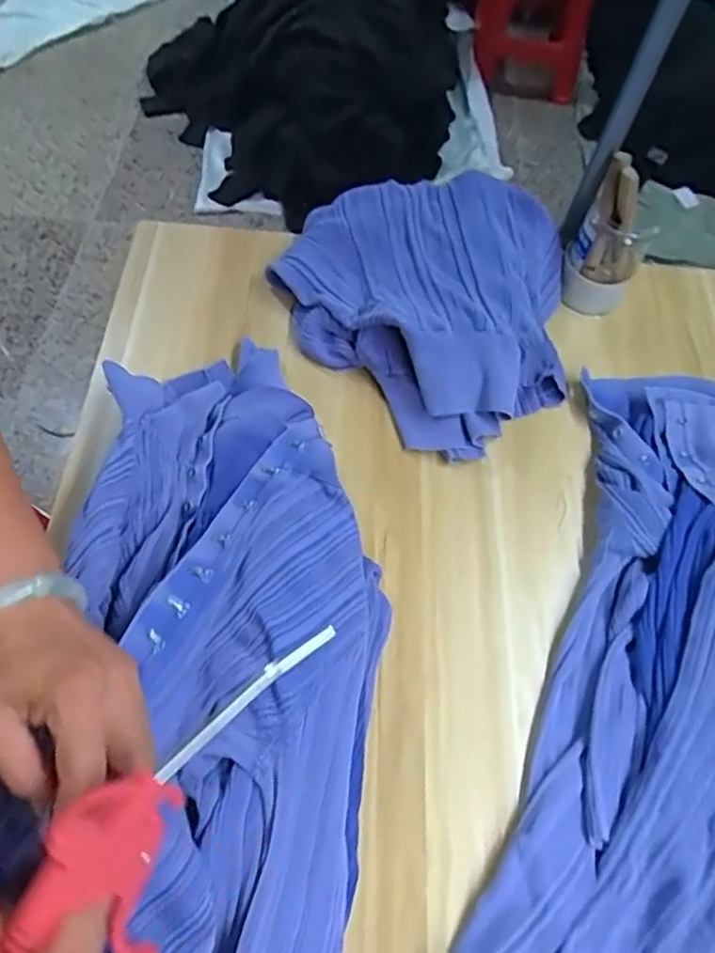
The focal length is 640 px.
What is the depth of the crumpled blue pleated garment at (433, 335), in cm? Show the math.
Edge pixels: (267, 279), (560, 279)
True size ≈ 31.7 cm
Size in pixels = 560 − 267 = 293 px
Distance from the camera = focal length × true size ÷ size in pixels = 640 × 31.7 ÷ 293 = 69.2 cm
